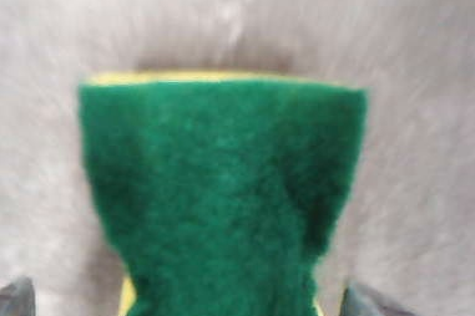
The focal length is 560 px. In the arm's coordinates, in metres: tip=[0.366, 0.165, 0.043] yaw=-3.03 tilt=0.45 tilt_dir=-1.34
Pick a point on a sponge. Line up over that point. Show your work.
Sponge: at (221, 172)
Where the gripper would land: (188, 290)
Error right in the image ~ 0.008 m
Error up in the image ~ 0.028 m
Image right, in the arm's axes = (cos(yaw), sin(yaw)) = (cos(-3.03), sin(-3.03)) = (-0.994, -0.111)
Image up, in the arm's axes = (-sin(yaw), cos(yaw)) = (0.111, -0.994)
Move = error right * image right + error up * image up = 0.008 * (-0.994, -0.111) + 0.028 * (0.111, -0.994) = (-0.005, -0.029) m
Goal = tip + move = (0.366, 0.165) + (-0.005, -0.029) = (0.361, 0.136) m
Distance to move = sqrt((-0.005)**2 + (-0.029)**2) = 0.029 m
Lined up before moving (within 0.02 m)? 0.029 >= 0.02, so no
